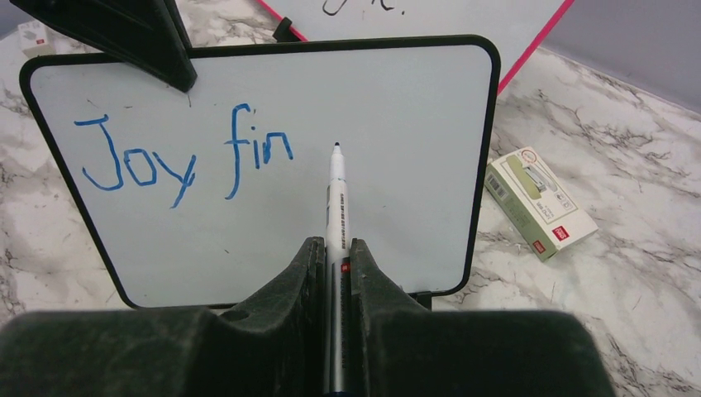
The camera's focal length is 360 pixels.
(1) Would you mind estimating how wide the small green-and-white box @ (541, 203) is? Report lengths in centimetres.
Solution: 6 centimetres
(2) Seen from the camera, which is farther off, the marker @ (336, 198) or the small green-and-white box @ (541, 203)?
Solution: The small green-and-white box
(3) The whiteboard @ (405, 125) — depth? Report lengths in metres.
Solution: 0.25 metres
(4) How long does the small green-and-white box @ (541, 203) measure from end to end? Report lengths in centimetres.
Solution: 11 centimetres
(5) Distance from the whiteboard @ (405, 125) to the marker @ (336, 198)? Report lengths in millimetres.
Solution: 108 millimetres
